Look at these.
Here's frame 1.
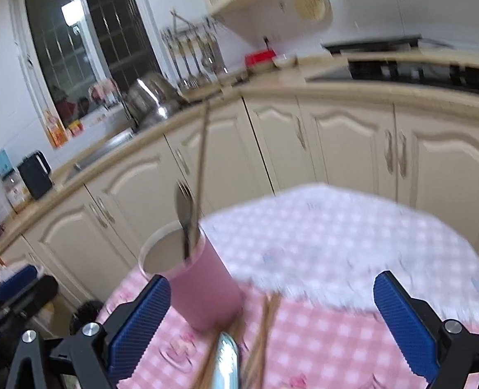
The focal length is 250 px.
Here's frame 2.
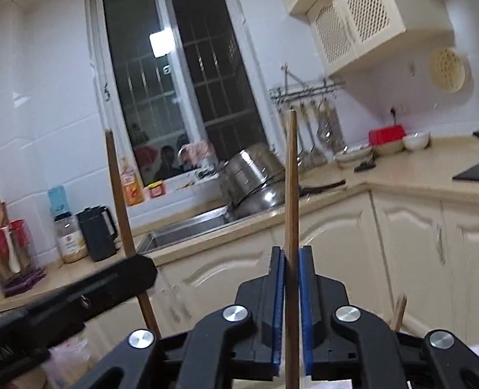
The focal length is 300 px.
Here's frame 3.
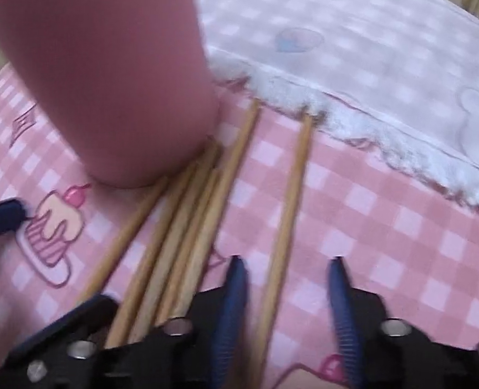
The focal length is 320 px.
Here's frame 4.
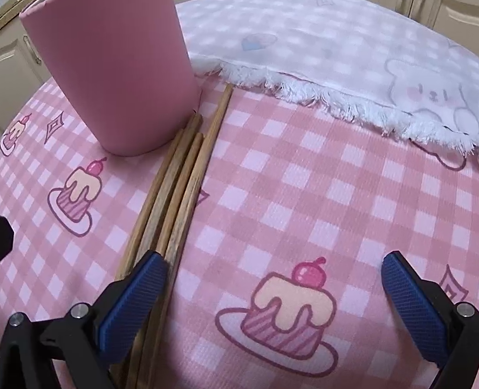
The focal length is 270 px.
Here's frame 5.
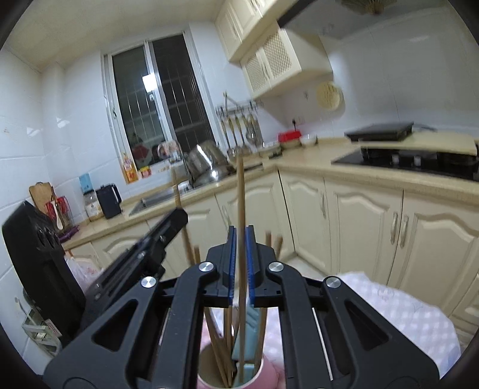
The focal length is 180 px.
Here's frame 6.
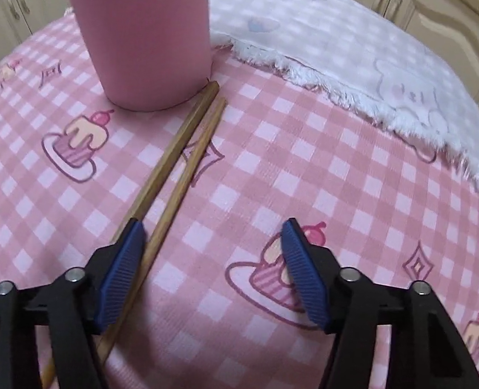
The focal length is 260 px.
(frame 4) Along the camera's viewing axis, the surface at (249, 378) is 3.7 inches out.
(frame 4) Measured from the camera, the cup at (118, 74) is 4.3 inches away.
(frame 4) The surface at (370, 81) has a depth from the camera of 6.2 inches.
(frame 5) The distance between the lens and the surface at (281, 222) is 49.1 inches.
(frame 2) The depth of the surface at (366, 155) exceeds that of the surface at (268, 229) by 15.7 inches.
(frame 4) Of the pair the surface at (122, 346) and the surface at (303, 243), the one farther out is the surface at (303, 243).
